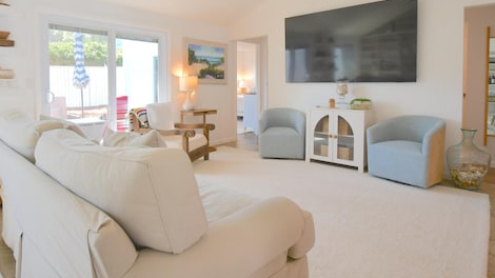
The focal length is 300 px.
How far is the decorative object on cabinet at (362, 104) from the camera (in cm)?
421.1
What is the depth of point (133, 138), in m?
1.855
